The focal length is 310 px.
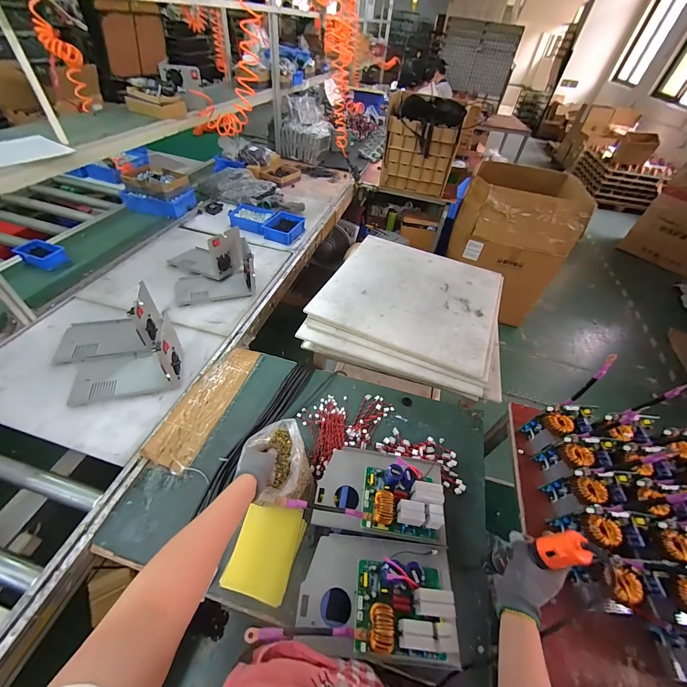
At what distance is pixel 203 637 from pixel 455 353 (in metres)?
1.03

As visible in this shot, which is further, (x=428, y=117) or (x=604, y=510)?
(x=428, y=117)

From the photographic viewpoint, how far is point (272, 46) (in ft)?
6.14

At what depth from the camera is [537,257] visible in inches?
78.20

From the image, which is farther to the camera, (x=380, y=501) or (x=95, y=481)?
(x=95, y=481)

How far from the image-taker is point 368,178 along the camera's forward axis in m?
2.44

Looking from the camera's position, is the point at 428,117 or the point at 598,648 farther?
the point at 428,117

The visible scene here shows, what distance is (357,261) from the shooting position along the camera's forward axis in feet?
3.94

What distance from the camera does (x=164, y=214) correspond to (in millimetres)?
1552

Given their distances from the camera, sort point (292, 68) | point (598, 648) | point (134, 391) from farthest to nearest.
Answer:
point (292, 68) > point (134, 391) > point (598, 648)

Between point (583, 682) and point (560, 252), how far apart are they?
2.04m

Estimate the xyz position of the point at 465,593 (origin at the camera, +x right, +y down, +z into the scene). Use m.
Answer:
(0.255, 0.521, 0.642)

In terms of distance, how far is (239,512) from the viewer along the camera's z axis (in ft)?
1.62

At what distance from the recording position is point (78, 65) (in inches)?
50.36

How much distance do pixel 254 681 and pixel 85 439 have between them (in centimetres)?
76.6

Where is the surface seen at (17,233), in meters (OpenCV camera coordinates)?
(-1.978, -0.669, 1.866)

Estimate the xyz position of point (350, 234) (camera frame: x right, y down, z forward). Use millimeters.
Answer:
(49, -797, 2241)

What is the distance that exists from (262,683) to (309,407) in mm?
640

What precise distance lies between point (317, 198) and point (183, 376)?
1375mm

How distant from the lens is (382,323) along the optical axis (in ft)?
3.33

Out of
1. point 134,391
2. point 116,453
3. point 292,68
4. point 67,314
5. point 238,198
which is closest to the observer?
point 116,453

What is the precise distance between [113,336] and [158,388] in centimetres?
26.8

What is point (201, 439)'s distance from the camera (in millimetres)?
808
